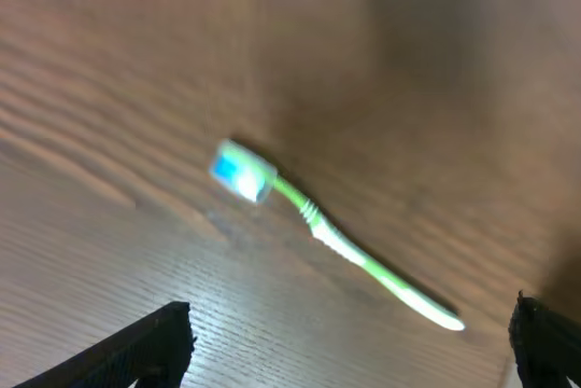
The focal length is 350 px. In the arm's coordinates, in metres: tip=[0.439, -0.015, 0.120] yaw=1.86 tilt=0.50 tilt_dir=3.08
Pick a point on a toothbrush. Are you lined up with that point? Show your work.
Toothbrush: pixel (248, 176)
Where the gripper would land: (306, 251)
Offset right in the image: about -0.035 m
Offset up in the image: about 0.045 m
Image right, in the arm's axes = (cos(yaw), sin(yaw)) = (cos(1.86), sin(1.86)) = (-0.285, 0.958)
Image up, in the arm's axes = (-sin(yaw), cos(yaw)) = (-0.958, -0.285)
Move = offset right * image right + offset up * image up = -0.035 * (-0.285, 0.958) + 0.045 * (-0.958, -0.285) = (-0.033, -0.046) m
New position = tip + move = (0.439, -0.015) + (-0.033, -0.046) = (0.406, -0.061) m
Length of the move = sqrt((-0.033)^2 + (-0.046)^2) = 0.057 m
Lined up (within 0.02 m)? 0.057 >= 0.02, so no
